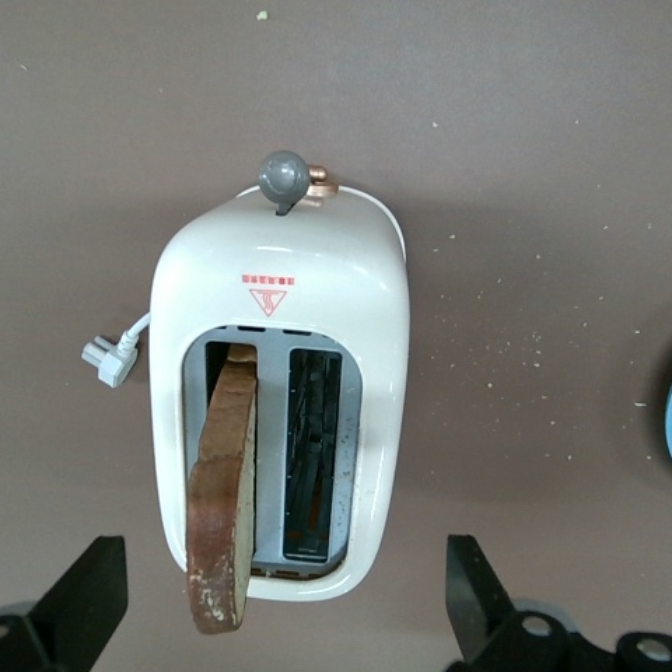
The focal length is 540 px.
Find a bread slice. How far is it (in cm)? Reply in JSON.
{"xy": [223, 476], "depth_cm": 22.0}
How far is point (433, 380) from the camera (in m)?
0.430
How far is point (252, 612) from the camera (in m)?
0.534
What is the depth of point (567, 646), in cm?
9.9
